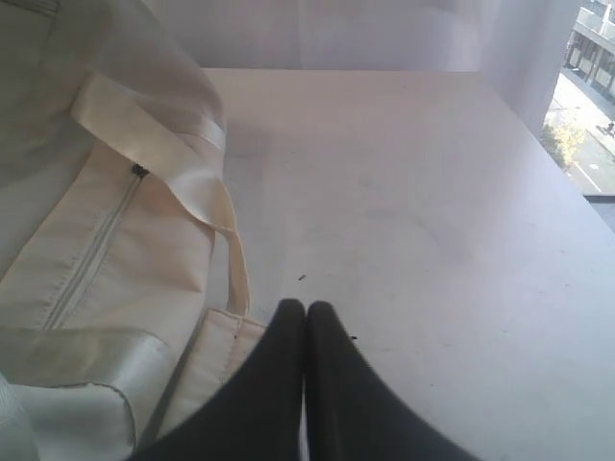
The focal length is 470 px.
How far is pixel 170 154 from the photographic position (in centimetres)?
32.8

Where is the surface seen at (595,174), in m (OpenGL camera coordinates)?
(1.084, 0.136, -1.798)

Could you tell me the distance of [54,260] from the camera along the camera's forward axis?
26.0 centimetres

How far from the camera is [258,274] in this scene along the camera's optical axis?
0.35 m

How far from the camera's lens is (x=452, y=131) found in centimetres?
54.0

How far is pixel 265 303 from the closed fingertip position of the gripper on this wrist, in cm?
20.7

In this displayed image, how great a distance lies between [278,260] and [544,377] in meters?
0.19

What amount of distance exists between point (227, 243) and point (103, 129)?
0.12m

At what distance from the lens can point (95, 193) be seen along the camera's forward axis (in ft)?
1.01

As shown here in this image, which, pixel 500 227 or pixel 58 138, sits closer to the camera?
pixel 58 138

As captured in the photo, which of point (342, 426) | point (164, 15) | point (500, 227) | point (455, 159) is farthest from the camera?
point (164, 15)

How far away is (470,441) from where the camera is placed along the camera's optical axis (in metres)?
0.25

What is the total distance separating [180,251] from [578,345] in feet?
0.84

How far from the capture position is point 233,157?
1.593 ft

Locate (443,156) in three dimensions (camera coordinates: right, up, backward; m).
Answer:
(0.142, 0.056, -0.493)

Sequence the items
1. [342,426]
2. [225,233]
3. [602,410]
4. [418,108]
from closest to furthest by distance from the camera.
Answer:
1. [342,426]
2. [602,410]
3. [225,233]
4. [418,108]

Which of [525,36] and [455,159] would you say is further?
[525,36]

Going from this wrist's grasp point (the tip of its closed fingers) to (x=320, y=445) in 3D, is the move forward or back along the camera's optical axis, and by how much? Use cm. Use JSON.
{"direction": "back", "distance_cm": 5.3}

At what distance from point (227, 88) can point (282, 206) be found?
28.1 cm

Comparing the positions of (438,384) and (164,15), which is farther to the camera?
(164,15)

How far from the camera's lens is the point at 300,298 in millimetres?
327

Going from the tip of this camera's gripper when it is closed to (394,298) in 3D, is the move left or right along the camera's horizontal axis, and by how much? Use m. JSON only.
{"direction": "right", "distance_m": 0.061}

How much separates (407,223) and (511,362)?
0.14 metres

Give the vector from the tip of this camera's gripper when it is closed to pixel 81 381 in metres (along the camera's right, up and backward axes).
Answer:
(-0.096, -0.042, -0.085)

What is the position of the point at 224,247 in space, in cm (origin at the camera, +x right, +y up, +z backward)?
(-6.3, -2.8, -36.1)

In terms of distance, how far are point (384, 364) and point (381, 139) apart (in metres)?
0.29

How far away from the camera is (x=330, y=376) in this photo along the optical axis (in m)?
0.08
